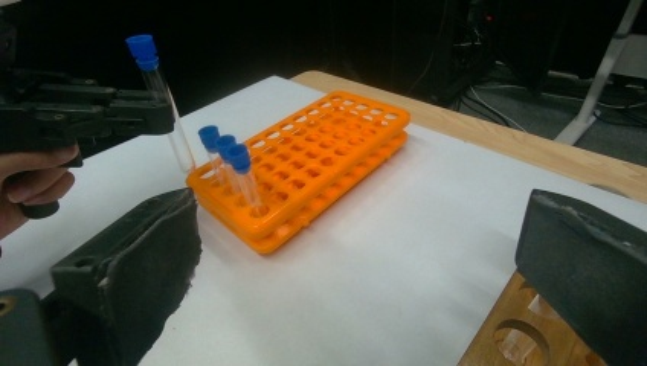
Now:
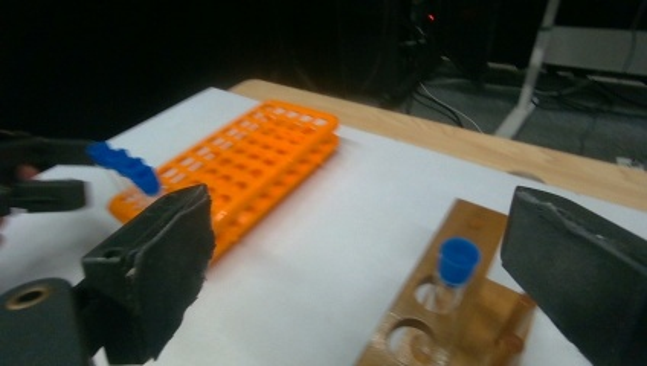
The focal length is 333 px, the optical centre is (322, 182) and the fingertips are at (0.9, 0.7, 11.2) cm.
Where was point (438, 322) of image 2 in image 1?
[546, 327]
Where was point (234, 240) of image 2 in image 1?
[305, 225]
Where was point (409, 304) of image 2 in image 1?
[513, 306]
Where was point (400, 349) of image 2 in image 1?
[505, 351]
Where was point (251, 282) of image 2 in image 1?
[320, 267]
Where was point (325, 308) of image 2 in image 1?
[397, 302]
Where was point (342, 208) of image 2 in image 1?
[411, 204]
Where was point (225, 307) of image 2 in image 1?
[296, 288]
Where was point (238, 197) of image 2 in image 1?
[310, 184]
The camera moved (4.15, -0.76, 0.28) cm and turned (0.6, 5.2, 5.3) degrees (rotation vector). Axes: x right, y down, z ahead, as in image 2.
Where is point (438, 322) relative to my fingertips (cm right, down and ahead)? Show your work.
Match in image 1: (546, 327)
Lens distortion: small
With the camera's turn undone = (546, 327) rotated by (-0.6, -5.2, -5.3) degrees = (517, 304)
Disparity in x = 517 - 438 = 79 px
Pixels from centre = 517 - 322 = 195 px
Depth = (focal length * move right - pixels from centre * move ahead) / disparity = (333 * 4.15 - 195 * 0.28) / 79 = (1381.95 - 54.6) / 79 = 1327.35 / 79 = 16.8 cm
Right of the camera = (x - centre x) * depth / focal length = (438 - 322) * 16.8 / 333 = 5.9 cm
Down from the camera = (y - centre y) * depth / focal length = (322 - 182) * 16.8 / 333 = 7.1 cm
Offset = (right, down, depth) - fingertips = (5.9, 7.1, 16.8) - (0.9, 0.7, 11.2) = (5.0, 6.4, 5.6) cm
If I closed now, would that point be between the fingertips? no
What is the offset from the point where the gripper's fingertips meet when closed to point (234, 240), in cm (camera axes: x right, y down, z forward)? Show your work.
Match in image 1: (305, 225)
Lens distortion: small
With the camera's turn undone = (305, 225) rotated by (-0.6, -5.2, -5.3) degrees = (279, 232)
Disparity in x = 279 - 234 = 45 px
Pixels from centre = 279 - 322 = -43 px
Depth = (focal length * move right - pixels from centre * move ahead) / disparity = (333 * 4.15 - (-43) * 0.28) / 45 = (1381.95 - (-12.04)) / 45 = 1393.99 / 45 = 31.0 cm
Right of the camera = (x - centre x) * depth / focal length = (234 - 322) * 31.0 / 333 = -8.2 cm
Down from the camera = (y - centre y) * depth / focal length = (240 - 182) * 31.0 / 333 = 5.4 cm
Offset = (right, down, depth) - fingertips = (-8.2, 5.4, 31.0) - (0.9, 0.7, 11.2) = (-9.1, 4.7, 19.8) cm
If I closed now, would that point be between the fingertips? no
